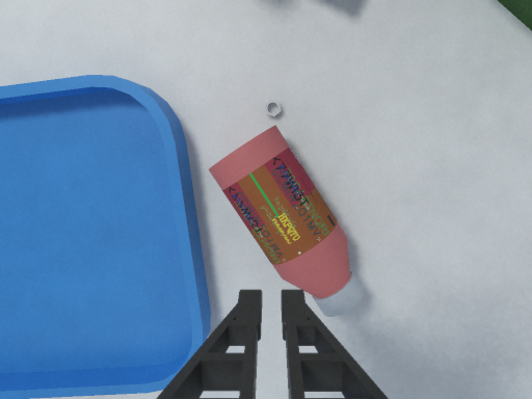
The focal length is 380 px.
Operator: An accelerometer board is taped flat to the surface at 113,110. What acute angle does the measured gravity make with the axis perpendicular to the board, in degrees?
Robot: 0 degrees.
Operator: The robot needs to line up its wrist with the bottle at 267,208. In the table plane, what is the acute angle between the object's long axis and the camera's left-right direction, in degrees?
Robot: 57 degrees.
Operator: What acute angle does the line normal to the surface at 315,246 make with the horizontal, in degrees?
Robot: 73 degrees.
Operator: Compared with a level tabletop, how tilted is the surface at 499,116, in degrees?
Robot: 0 degrees.
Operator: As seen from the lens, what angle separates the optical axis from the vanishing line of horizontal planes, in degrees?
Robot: 79 degrees.
